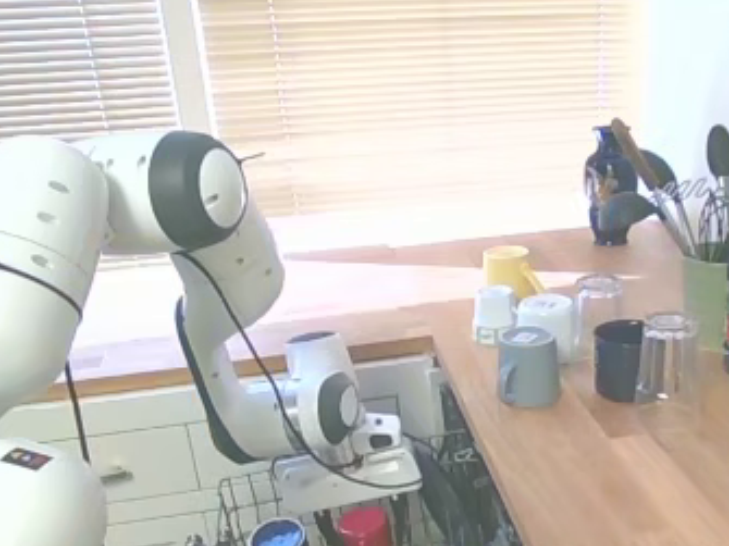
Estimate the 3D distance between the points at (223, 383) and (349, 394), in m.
0.159
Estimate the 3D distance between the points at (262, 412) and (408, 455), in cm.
23.0
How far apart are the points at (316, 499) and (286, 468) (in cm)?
6.2
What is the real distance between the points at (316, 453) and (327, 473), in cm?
4.5
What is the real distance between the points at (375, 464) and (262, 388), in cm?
21.1
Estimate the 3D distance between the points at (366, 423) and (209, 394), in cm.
24.2
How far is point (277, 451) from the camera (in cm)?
106.8
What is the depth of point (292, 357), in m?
1.108
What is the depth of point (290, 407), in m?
1.045
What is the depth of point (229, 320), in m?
0.925
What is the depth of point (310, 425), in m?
1.045
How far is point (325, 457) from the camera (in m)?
1.165
